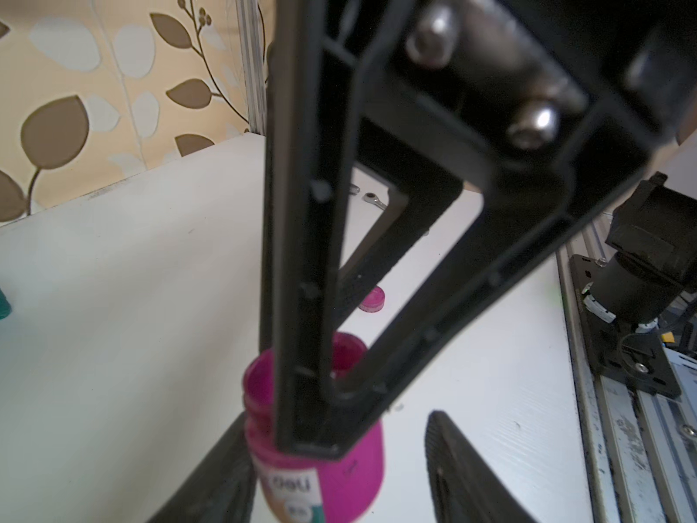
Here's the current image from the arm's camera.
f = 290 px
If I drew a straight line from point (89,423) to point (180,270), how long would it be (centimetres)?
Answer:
Looks like 16.8 cm.
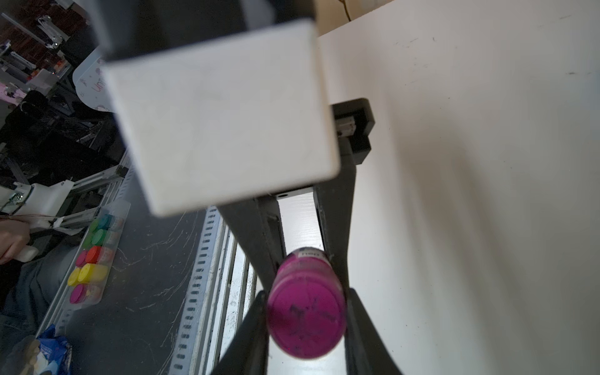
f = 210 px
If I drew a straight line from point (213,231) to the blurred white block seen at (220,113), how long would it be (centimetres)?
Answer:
Looks like 37.3 cm.
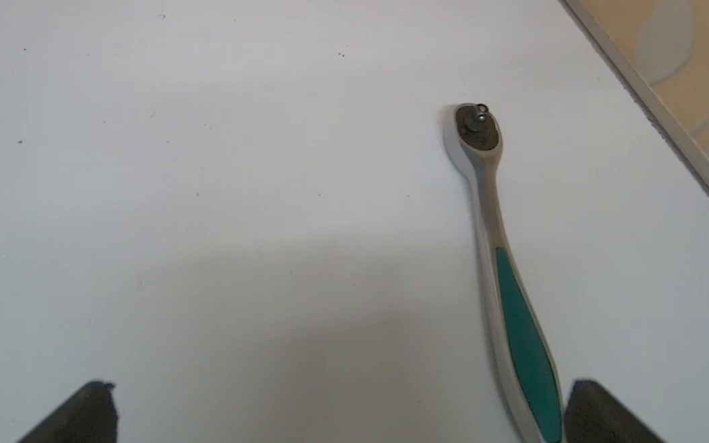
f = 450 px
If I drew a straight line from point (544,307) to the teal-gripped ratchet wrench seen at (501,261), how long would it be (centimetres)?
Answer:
Looks like 2.9 cm.
